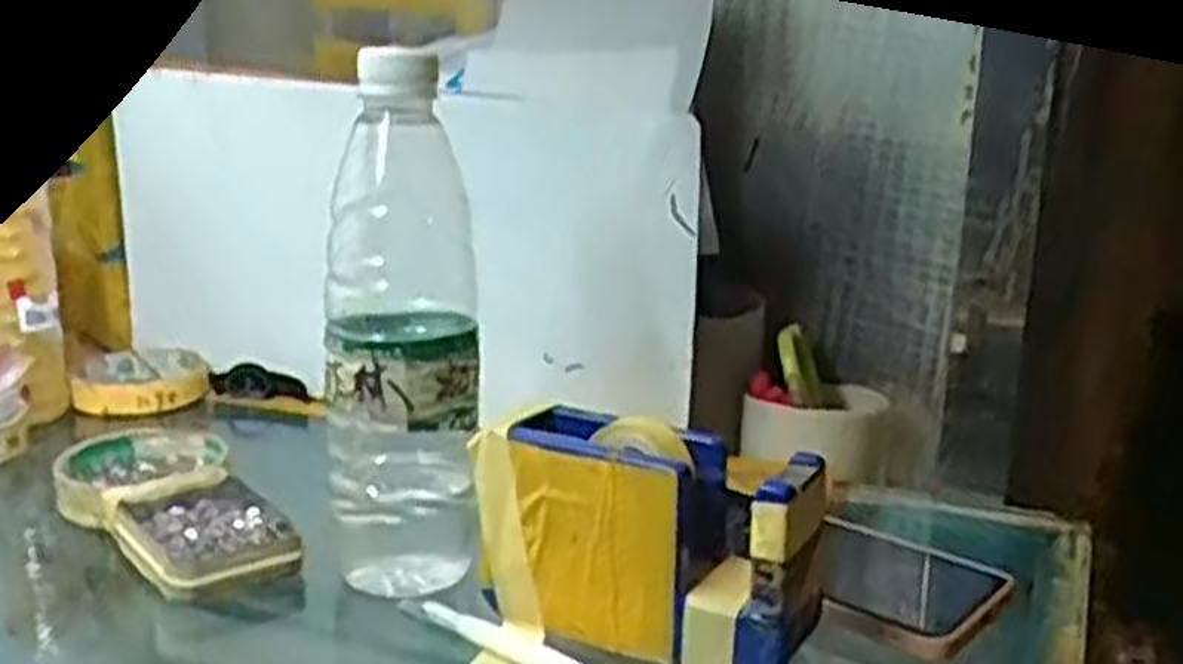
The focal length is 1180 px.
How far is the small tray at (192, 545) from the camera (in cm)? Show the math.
Opposite edges: (130, 564), (292, 523)
Real size ~ 7.7 cm
Size in pixels = sqrt((292 - 130)**2 + (564 - 523)**2) = 167 px
Distance = focal length * real size / size in pixels = 1180 * 7.7 / 167 = 54.4 cm
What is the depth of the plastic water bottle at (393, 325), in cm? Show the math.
Opposite edges: (400, 48), (400, 598)
Real size ~ 23.1 cm
Size in pixels = 598 - 48 = 550 px
Distance = focal length * real size / size in pixels = 1180 * 23.1 / 550 = 49.6 cm
